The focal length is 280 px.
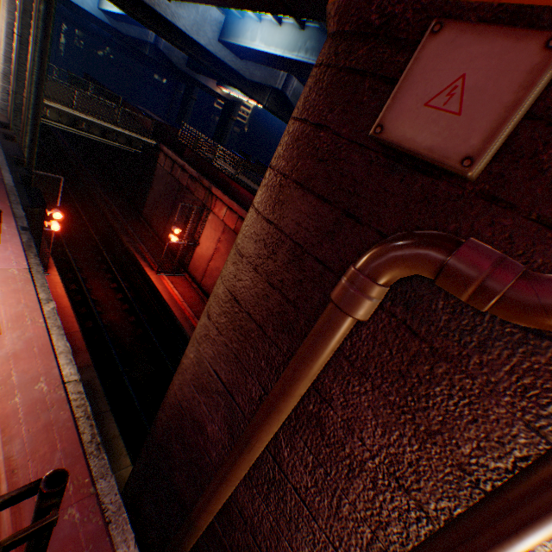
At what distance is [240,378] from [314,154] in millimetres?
2020

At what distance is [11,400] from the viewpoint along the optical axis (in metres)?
2.34

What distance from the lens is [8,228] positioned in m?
4.12

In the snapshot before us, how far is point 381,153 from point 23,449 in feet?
11.0

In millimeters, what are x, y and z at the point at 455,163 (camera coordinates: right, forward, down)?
(870, 1335, -544)

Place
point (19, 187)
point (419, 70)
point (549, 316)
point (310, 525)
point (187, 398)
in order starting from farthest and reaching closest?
point (19, 187)
point (187, 398)
point (310, 525)
point (419, 70)
point (549, 316)

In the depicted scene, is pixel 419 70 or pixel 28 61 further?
pixel 28 61

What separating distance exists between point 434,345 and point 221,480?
195cm

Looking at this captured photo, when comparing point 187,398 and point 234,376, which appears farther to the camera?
point 187,398

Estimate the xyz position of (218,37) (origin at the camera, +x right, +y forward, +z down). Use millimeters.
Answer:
(-3659, 17609, -15216)

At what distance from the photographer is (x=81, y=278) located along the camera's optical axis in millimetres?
15422

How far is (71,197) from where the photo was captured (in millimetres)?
23188

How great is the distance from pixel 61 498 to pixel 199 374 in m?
1.86

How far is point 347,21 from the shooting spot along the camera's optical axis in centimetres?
188

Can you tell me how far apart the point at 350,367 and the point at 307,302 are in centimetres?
55

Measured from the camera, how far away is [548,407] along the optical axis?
4.14 feet

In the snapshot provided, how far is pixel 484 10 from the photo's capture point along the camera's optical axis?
136 centimetres

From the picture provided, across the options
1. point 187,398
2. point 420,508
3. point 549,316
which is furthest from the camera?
point 187,398

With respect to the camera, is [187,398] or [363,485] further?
[187,398]

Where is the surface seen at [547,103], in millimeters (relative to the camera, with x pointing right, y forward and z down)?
(1238, 1260, -789)

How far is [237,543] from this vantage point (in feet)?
8.54

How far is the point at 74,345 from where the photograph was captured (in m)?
10.9

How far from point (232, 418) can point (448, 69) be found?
298 centimetres
